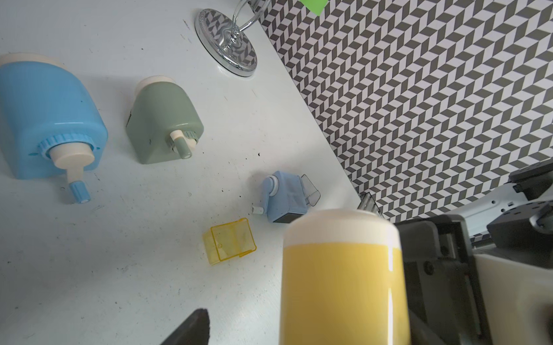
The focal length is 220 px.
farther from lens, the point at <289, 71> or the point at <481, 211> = The point at <289, 71>.
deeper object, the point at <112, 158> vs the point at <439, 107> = The point at <439, 107>.
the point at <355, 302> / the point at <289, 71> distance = 78.4 centimetres.
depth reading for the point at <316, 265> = 7.1 centimetres.
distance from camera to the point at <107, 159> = 27.7 centimetres.
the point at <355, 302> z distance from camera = 6.5 centimetres.
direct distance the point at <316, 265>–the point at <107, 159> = 29.9 centimetres.
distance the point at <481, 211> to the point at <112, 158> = 56.7 centimetres.
